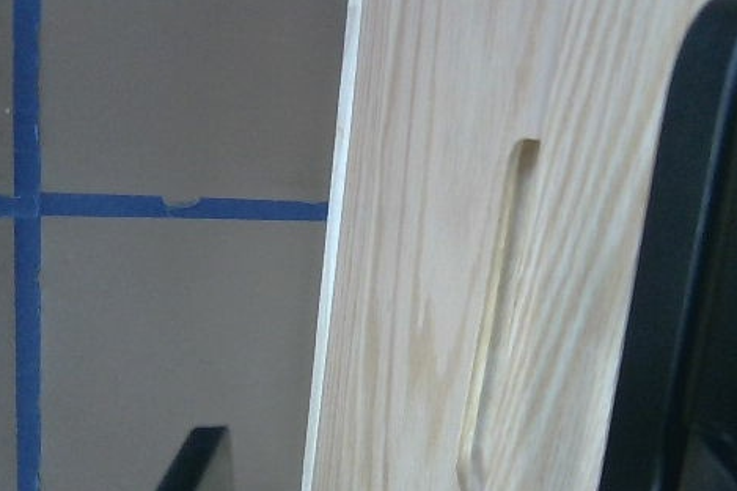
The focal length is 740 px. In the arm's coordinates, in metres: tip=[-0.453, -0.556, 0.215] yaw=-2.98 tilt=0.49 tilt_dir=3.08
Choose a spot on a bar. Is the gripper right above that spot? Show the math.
Bar: pixel (685, 287)
Where the gripper would land: (218, 227)
Gap right in the picture: about 0.025 m
Gap up in the picture: about 0.043 m, ignoring height (the point only appears below the landing spot because of the viewpoint)
Picture right, in the arm's axes = (cos(yaw), sin(yaw)) = (cos(-2.98), sin(-2.98)) = (-0.987, -0.161)
Picture up, in the arm's axes = (-sin(yaw), cos(yaw)) = (0.161, -0.987)
Move = gap right * picture right + gap up * picture up = 0.025 * (-0.987, -0.161) + 0.043 * (0.161, -0.987) = (-0.018, -0.046) m
Target = tip + move = (-0.453, -0.556) + (-0.018, -0.046) = (-0.471, -0.602) m
Distance to move = sqrt((-0.018)^2 + (-0.046)^2) = 0.049 m
Lined up (within 0.02 m)? 0.049 >= 0.02, so no
